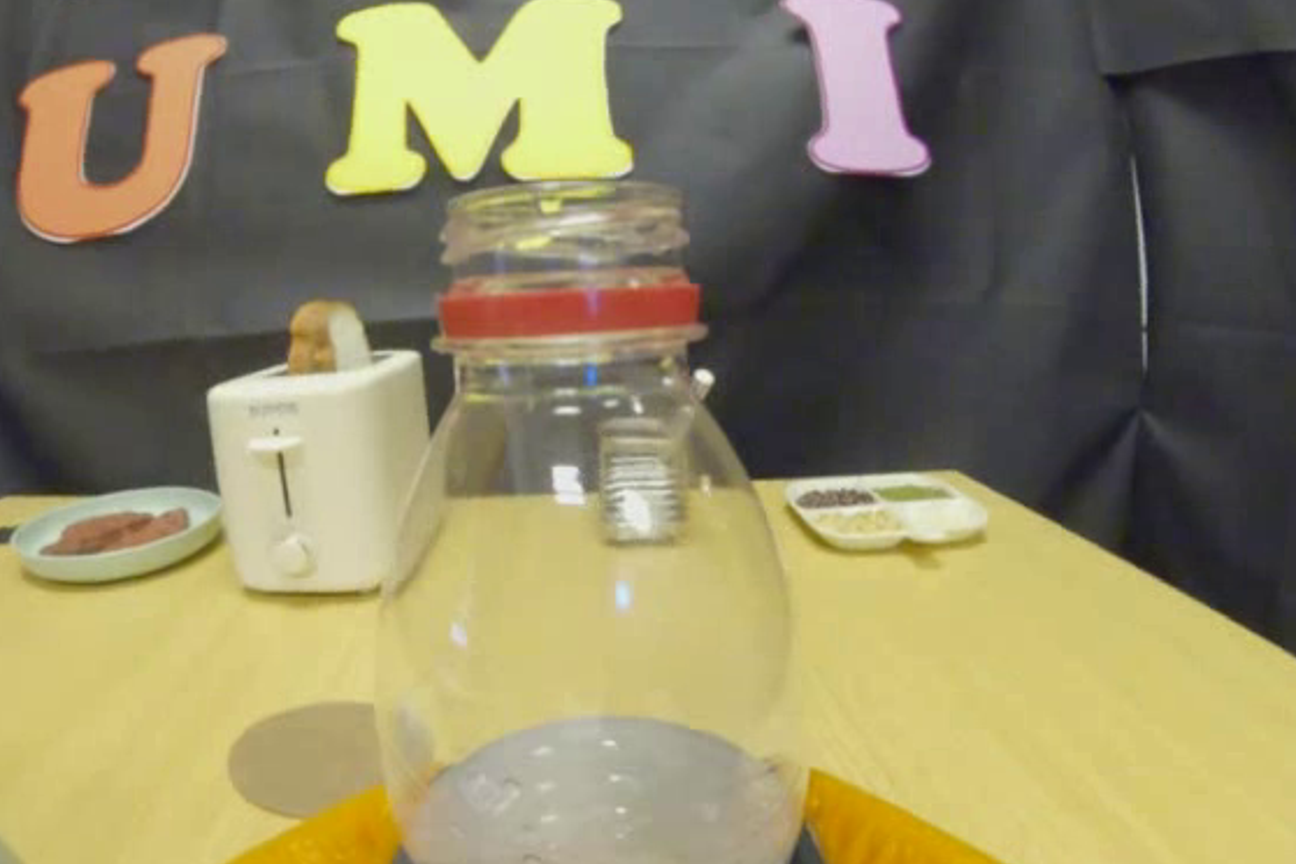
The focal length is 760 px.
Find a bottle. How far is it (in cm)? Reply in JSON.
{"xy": [593, 772], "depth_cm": 8.8}
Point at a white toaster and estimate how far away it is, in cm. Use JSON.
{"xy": [326, 430], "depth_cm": 45.4}
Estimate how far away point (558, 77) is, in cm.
74.2
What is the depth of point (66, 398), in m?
0.781
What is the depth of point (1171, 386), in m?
0.782
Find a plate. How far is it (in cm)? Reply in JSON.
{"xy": [904, 505], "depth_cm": 61.5}
